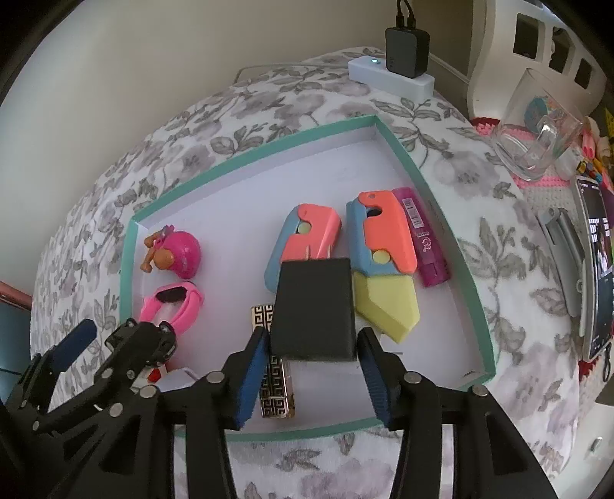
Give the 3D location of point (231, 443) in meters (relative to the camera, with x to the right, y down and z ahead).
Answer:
(-0.066, 0.144, 0.150)

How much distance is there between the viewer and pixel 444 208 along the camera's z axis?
0.172 m

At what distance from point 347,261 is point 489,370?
0.387 ft

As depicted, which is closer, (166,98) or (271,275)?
(271,275)

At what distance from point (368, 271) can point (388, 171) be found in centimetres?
11.4

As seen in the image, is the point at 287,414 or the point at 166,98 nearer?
the point at 287,414

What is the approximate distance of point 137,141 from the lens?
0.366 meters

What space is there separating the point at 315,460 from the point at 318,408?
0.047 meters

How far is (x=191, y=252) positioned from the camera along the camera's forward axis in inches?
7.05

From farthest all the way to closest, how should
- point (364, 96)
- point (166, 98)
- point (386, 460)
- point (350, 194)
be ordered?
point (166, 98) > point (364, 96) > point (350, 194) > point (386, 460)

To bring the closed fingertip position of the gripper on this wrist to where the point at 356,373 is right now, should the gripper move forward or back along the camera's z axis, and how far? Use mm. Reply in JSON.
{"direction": "forward", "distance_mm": 20}

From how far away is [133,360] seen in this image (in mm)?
95

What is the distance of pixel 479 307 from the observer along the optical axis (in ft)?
0.390

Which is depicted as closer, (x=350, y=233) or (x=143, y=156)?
(x=350, y=233)

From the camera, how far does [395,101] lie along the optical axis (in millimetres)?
227

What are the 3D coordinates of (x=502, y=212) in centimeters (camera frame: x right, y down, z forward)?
(17.4, -5.3, 15.8)

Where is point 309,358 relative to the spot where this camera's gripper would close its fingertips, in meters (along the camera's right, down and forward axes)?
(-0.002, 0.002, -0.030)

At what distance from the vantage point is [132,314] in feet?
0.636

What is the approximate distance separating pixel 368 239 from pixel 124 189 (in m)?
0.415

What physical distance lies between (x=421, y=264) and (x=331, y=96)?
0.817 ft

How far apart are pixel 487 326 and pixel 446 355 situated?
38 millimetres

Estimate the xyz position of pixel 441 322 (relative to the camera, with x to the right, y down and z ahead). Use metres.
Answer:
(0.092, 0.037, 0.145)

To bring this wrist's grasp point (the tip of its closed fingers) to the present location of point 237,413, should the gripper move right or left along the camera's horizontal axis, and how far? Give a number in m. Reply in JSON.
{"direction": "left", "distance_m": 0.023}

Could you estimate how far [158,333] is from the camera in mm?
131

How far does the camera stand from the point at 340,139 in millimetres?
204

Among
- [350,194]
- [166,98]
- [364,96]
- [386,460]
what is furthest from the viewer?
[166,98]

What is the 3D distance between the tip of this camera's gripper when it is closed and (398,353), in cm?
6.4
